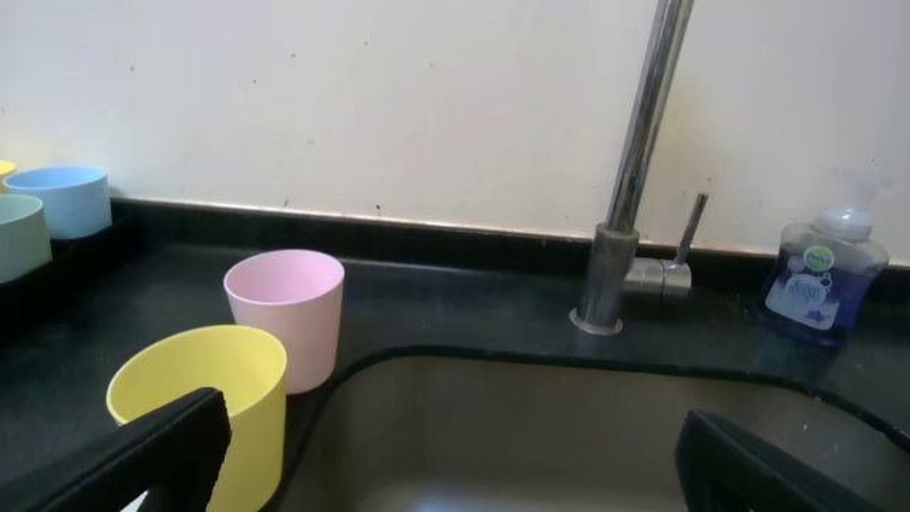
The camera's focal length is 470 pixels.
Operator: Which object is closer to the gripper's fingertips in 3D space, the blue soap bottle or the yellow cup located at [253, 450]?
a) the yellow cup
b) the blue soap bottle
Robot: a
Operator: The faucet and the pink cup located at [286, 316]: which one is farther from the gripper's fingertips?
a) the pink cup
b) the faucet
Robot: b
